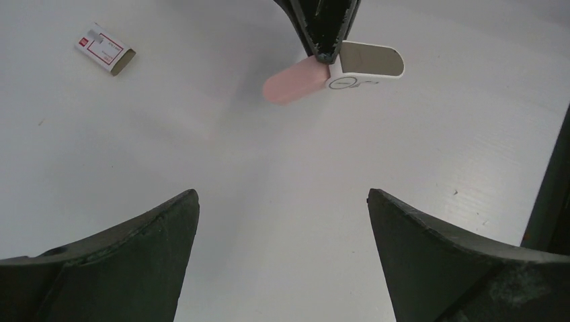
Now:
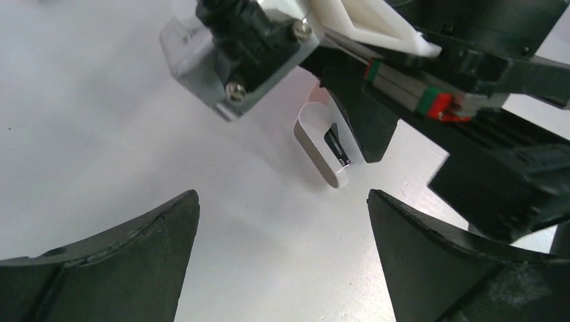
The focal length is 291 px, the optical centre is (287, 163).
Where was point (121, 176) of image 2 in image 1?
[182, 189]
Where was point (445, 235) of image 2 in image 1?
on the gripper
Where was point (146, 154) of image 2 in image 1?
[196, 172]
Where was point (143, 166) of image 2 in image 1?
[196, 181]
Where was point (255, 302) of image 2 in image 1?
[282, 269]
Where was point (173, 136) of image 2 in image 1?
[213, 157]
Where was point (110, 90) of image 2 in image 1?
[168, 130]
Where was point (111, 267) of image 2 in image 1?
on the gripper
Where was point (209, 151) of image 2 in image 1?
[239, 164]
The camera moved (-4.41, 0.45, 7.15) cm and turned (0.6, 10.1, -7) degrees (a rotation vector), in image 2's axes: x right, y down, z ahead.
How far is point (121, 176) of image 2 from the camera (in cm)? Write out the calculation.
In image 1: (182, 189)
Lens distortion: small
Without the rotation = (182, 189) rotated by (-0.6, -10.1, 7) degrees = (116, 177)
Shift in x = 116 - 121 = -5 px, too small to triangulate
Depth: about 21.3 cm
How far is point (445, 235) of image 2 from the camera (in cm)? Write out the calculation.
In image 1: it moves with the camera, so can't triangulate
Depth: about 8.7 cm
